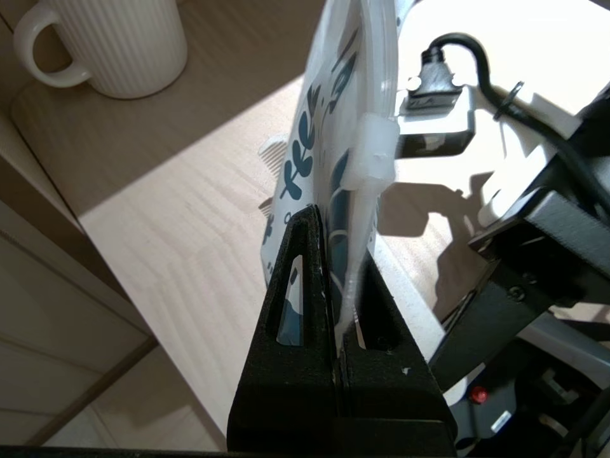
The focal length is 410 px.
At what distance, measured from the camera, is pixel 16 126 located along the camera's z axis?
33.1cm

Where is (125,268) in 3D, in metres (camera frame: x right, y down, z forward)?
(-0.118, 0.026, 0.269)

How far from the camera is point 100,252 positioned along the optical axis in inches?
10.87

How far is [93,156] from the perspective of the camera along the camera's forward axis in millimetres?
313

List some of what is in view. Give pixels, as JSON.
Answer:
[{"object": "bag", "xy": [344, 95]}]

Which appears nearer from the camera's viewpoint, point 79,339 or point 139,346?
point 79,339

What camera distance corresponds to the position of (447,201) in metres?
0.289

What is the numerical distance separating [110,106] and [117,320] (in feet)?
2.269

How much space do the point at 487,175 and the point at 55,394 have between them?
3.433ft

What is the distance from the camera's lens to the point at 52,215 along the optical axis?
25.1 centimetres

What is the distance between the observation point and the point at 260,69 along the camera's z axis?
34.3 cm

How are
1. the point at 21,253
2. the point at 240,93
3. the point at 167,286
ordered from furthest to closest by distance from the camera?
the point at 21,253 → the point at 240,93 → the point at 167,286

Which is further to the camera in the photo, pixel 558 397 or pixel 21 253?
pixel 558 397

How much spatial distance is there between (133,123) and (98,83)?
0.045m

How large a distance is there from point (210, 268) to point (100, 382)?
102.3 centimetres

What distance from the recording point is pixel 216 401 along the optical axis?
229mm

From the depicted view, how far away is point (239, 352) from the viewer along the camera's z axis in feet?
0.792

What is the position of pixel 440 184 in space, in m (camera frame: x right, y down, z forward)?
(0.093, -0.030, 0.294)
